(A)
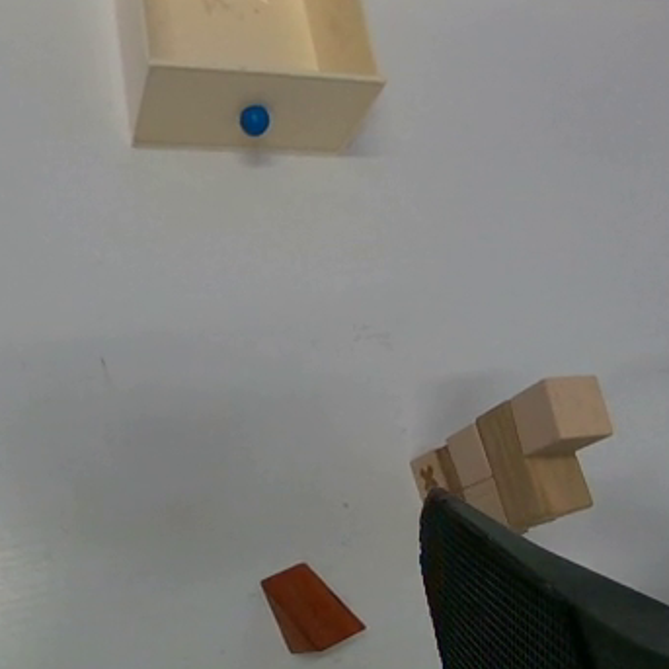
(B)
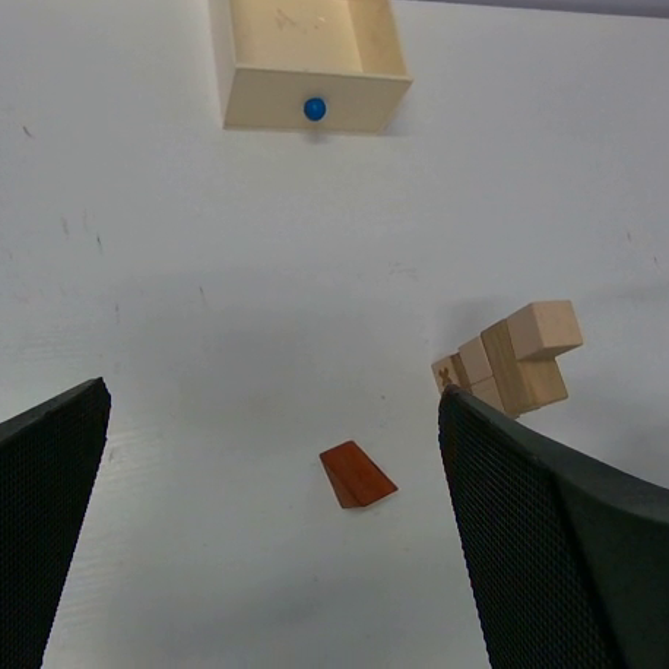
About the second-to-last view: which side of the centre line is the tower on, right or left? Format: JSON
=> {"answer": "right"}
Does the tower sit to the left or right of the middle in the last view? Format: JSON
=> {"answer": "right"}
